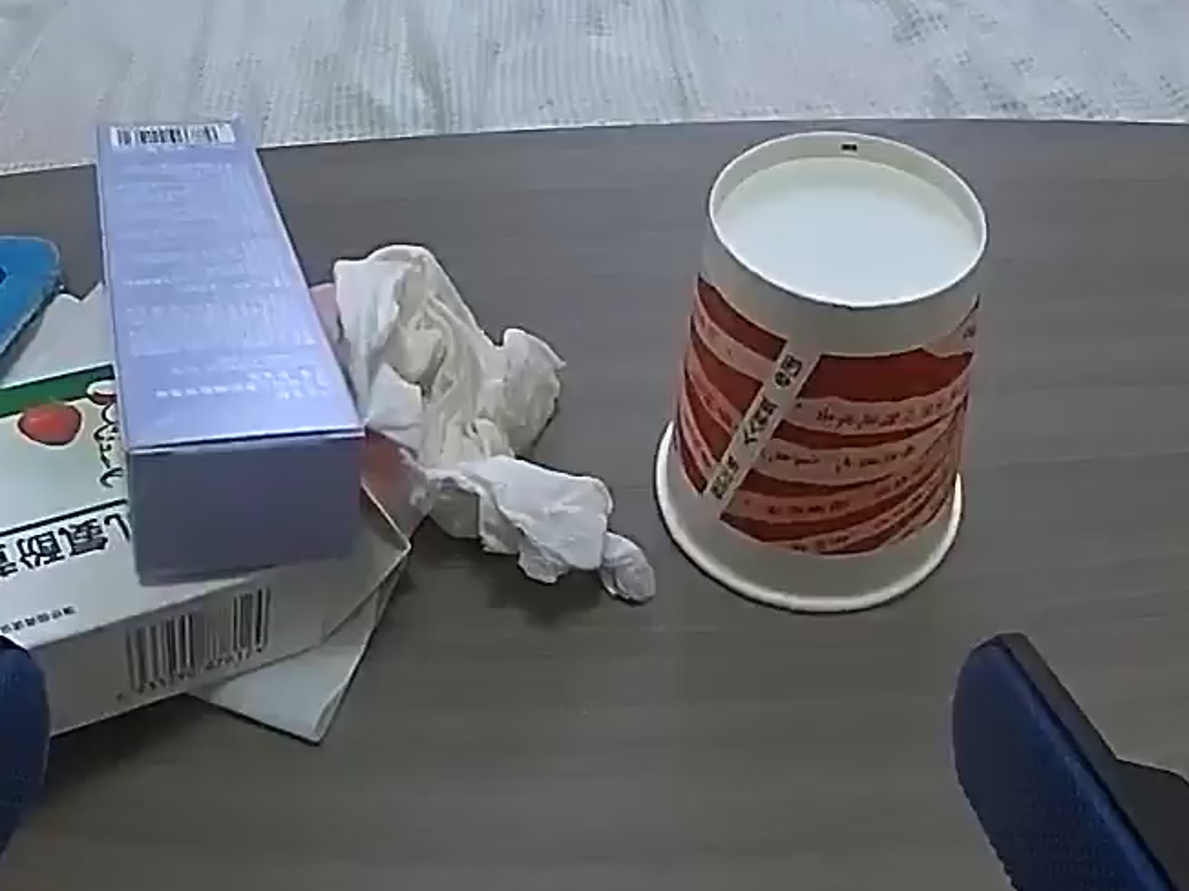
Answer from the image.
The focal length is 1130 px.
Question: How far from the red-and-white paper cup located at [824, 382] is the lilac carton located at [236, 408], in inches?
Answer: approximately 4.2 inches

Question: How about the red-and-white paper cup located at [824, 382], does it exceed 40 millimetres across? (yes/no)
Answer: yes

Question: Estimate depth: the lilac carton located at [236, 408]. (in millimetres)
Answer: approximately 201 millimetres

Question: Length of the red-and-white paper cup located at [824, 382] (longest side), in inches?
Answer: approximately 4.0 inches

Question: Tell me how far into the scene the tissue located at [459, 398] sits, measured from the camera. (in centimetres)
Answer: approximately 25.6 centimetres

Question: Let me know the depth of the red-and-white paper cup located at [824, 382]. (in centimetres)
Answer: approximately 19.7 centimetres

